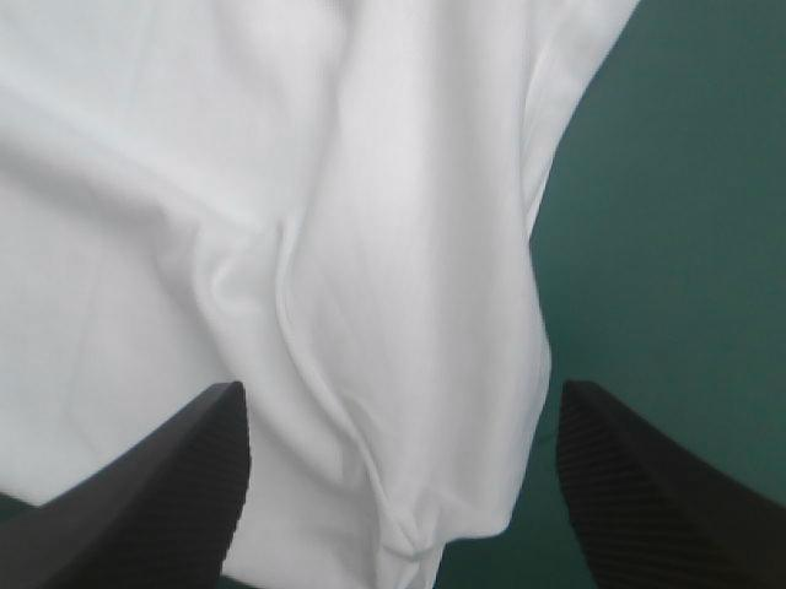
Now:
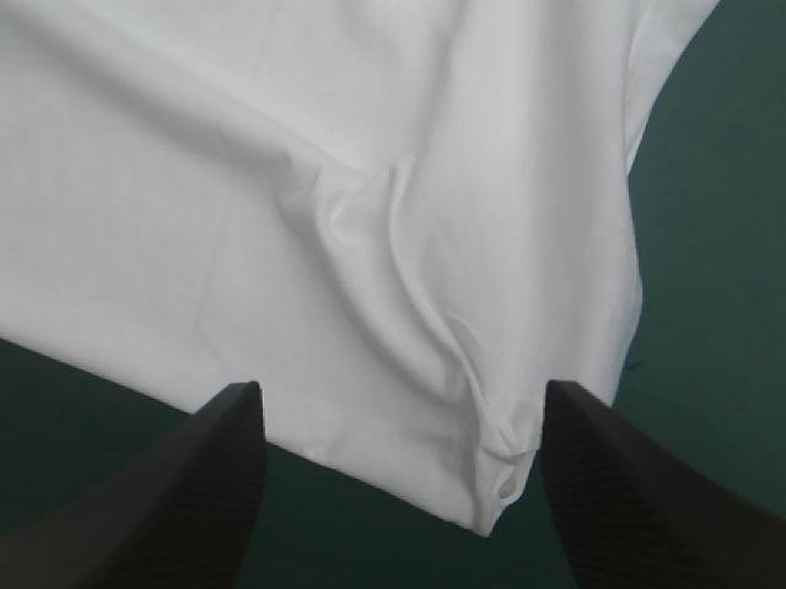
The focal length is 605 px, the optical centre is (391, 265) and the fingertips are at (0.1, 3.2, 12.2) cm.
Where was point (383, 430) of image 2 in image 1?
[279, 527]
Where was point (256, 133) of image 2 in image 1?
[129, 187]
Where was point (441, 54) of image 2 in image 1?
[330, 95]
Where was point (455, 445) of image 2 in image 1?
[356, 543]
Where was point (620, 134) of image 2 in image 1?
[518, 188]
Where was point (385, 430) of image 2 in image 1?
[280, 527]
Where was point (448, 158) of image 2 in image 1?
[338, 216]
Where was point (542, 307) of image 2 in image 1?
[443, 382]
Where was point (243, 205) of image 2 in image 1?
[117, 267]
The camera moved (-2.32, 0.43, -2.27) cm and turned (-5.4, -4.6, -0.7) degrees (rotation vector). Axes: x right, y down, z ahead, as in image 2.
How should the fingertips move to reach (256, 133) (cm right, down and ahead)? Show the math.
In image 1: (129, 187)
Lens distortion: small
Without the rotation = (129, 187) rotated by (5.4, 4.6, 0.7) degrees = (182, 129)
Shift in x = 182 - 256 = -74 px
Pixels from centre = 182 - 391 = -209 px
Depth = (focal length × move right - pixels from centre × move ahead) / shift = (605 × (-2.32) - (-209) × (-2.27)) / (-74) = (-1403.6 - 474.43) / (-74) = -1878.03 / (-74) = 25.4 cm
Right of the camera = (x - centre x) × depth / focal length = (256 - 391) × 25.4 / 605 = -5.7 cm
Down from the camera = (y - centre y) × depth / focal length = (133 - 265) × 25.4 / 605 = -5.5 cm
Offset = (right, down, depth) - fingertips = (-5.7, -5.5, 25.4) - (0.1, 3.2, 12.2) = (-5.8, -8.7, 13.2) cm
Is that point where the fingertips would close? no
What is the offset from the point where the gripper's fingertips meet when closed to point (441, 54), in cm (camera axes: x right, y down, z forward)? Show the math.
In image 1: (330, 95)
Lens distortion: small
Without the rotation = (330, 95) rotated by (5.4, 4.6, 0.7) degrees = (380, 32)
Shift in x = 380 - 441 = -61 px
Pixels from centre = 380 - 391 = -11 px
Depth = (focal length × move right - pixels from centre × move ahead) / shift = (605 × (-2.32) - (-11) × (-2.27)) / (-61) = (-1403.6 - 24.97) / (-61) = -1428.57 / (-61) = 23.4 cm
Right of the camera = (x - centre x) × depth / focal length = (441 - 391) × 23.4 / 605 = 1.9 cm
Down from the camera = (y - centre y) × depth / focal length = (54 - 265) × 23.4 / 605 = -8.2 cm
Offset = (right, down, depth) - fingertips = (1.9, -8.2, 23.4) - (0.1, 3.2, 12.2) = (1.8, -11.4, 11.2) cm
Is that point where the fingertips would close? no
